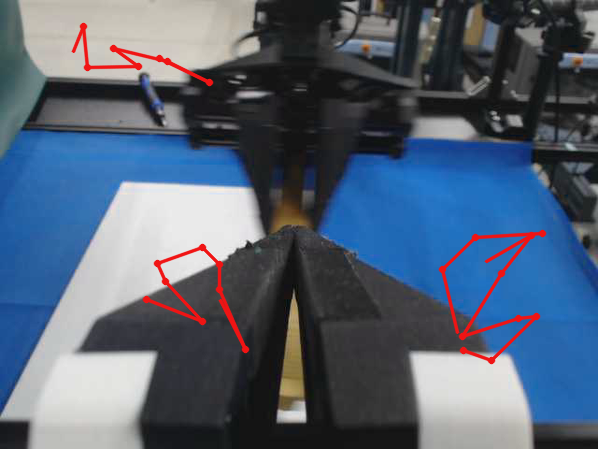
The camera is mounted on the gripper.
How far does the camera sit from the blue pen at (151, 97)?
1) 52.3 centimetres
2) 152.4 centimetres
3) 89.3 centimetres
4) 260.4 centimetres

3

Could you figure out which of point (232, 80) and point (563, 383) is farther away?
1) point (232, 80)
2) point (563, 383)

1

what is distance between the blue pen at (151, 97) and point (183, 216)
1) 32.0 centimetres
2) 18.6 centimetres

1

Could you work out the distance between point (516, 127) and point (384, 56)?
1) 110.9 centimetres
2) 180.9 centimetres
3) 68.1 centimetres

2

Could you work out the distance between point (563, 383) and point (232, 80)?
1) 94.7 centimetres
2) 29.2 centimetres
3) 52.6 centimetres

2

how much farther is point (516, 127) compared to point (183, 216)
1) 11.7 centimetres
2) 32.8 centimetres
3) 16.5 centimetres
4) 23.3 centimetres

4

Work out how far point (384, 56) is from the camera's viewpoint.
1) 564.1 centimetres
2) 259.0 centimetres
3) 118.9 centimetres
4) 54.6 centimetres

2

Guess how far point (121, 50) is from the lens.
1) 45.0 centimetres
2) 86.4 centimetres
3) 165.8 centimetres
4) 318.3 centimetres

4

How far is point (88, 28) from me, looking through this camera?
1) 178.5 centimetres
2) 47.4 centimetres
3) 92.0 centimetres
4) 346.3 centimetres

4

